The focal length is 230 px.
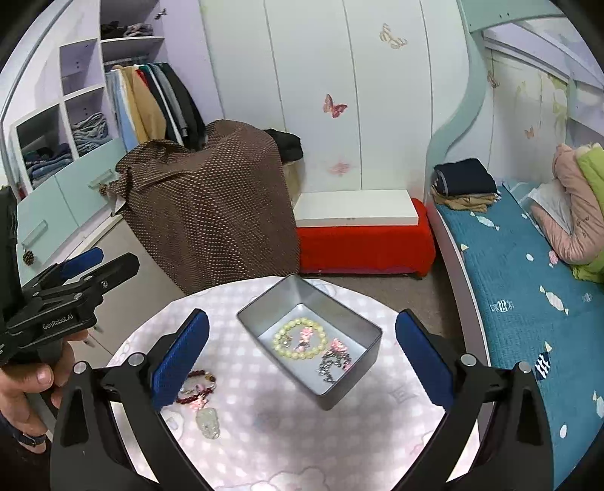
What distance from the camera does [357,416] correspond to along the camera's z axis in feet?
0.66

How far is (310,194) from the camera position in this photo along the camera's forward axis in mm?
1358

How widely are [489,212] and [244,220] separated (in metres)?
1.12

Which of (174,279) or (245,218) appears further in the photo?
(174,279)

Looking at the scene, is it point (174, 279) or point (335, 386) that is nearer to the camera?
point (335, 386)

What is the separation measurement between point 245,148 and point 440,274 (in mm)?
1201

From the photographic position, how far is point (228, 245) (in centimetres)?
67.6

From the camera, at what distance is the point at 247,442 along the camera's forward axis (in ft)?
0.62

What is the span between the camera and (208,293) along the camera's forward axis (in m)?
0.39

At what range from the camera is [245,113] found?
113.4cm

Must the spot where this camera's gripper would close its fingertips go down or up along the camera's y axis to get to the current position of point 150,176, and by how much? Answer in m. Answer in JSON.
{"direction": "up", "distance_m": 0.274}

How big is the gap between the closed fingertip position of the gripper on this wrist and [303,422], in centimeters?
17.7

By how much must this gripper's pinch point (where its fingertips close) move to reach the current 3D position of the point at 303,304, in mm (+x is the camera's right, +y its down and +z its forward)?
(2, 49, 206)

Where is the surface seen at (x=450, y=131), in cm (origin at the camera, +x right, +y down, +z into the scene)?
(78.9, -60.6, 93.8)

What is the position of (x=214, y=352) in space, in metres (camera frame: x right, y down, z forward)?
(-0.125, 0.154, 0.296)

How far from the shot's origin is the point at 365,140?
1123 millimetres

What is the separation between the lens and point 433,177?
106.2 centimetres

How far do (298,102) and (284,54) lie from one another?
290 mm

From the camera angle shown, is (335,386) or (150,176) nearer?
(335,386)

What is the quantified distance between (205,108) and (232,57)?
1.092ft

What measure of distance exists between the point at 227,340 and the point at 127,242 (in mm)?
750

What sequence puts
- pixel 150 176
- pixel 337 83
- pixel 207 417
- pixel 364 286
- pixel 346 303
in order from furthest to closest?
pixel 364 286 > pixel 337 83 > pixel 150 176 > pixel 346 303 > pixel 207 417

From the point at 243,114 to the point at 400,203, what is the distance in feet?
3.25

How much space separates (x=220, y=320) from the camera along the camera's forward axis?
34.2 cm

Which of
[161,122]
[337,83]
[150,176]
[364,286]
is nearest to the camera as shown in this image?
[150,176]

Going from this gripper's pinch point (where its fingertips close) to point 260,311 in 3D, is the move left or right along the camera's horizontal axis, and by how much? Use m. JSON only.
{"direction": "left", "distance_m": 0.054}

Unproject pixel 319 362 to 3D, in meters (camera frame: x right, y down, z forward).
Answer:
(0.022, 0.145, 0.263)
